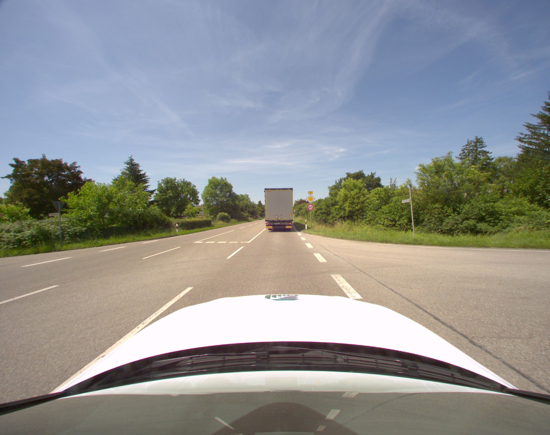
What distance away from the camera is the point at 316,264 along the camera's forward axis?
6359mm

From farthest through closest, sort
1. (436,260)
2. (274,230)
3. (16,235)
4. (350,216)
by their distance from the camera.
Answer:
(350,216), (274,230), (16,235), (436,260)

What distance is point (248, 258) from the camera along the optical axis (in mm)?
7488

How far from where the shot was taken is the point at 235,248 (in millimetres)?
9677

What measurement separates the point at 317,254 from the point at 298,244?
2635 millimetres

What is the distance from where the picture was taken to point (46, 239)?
1287 cm

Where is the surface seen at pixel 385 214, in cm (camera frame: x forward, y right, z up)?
(1721, 889, 11)

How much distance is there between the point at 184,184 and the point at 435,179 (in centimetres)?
7199

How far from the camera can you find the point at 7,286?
4722mm

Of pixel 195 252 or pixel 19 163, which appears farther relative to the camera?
pixel 19 163

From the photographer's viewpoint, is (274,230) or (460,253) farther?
(274,230)

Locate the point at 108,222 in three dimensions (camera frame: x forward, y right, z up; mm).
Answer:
(15249, -12593, -440)

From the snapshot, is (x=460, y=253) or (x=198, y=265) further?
(x=460, y=253)

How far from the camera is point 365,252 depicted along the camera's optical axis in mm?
8097

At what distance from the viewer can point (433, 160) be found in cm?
1418

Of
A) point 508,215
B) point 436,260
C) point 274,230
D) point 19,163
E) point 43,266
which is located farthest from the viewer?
point 19,163

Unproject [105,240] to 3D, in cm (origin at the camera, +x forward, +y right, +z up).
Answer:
(1431, -1206, -167)

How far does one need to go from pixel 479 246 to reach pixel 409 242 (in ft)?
8.07

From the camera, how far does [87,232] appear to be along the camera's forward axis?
1453cm

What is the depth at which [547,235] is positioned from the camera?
866 centimetres

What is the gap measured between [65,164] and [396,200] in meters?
46.7

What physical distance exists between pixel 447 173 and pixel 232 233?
16.2 meters

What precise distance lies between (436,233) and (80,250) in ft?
63.5
